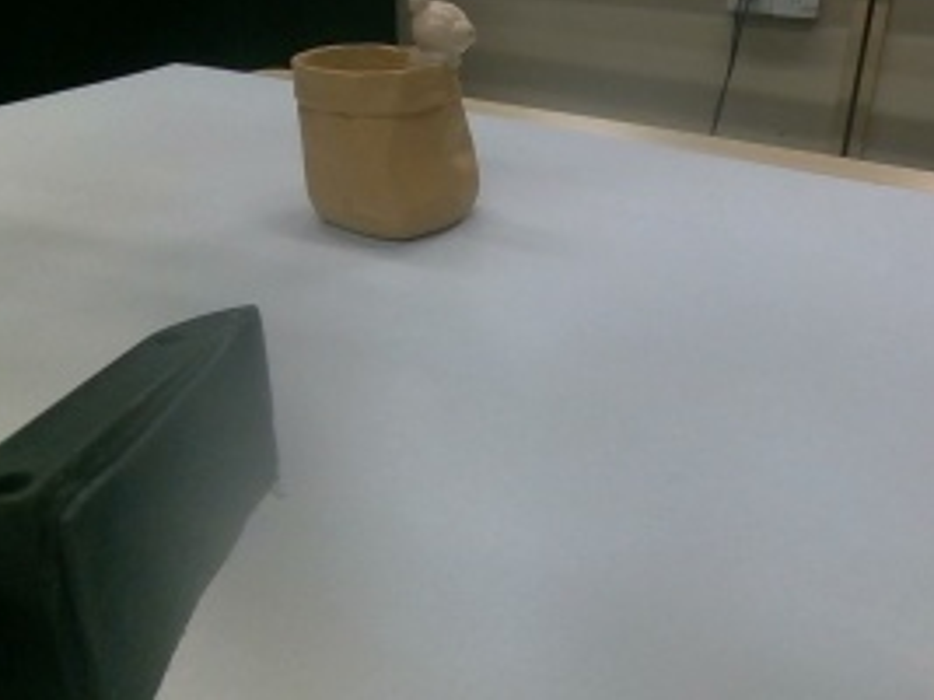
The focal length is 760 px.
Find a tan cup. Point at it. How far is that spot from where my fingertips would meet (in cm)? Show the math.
Where the fingertips would meet: pixel (632, 324), depth ≈ 11.2 cm
Tan cup: pixel (386, 131), depth ≈ 33.4 cm
Forward = object depth - fingertip depth = 33.4 - 11.2 = 22.2 cm
Right of the fingertips ≈ -9.0 cm
Down from the fingertips ≈ -7.2 cm
Straight-line distance = √(forward² + right² + down²) = √(22.2² + (-9.0)² + (-7.2)²) = 25.0 cm
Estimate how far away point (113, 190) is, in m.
0.410
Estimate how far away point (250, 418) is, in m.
0.082
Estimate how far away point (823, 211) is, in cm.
39.3
